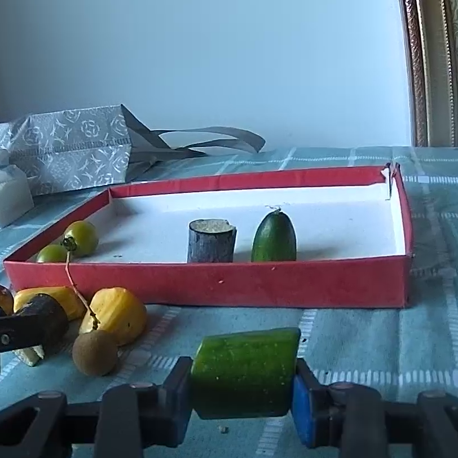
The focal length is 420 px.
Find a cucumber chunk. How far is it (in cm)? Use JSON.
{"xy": [245, 374], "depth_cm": 12.3}
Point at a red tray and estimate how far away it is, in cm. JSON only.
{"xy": [210, 283], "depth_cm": 26.0}
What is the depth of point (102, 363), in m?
0.220
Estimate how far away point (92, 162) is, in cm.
58.3
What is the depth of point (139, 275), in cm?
27.2
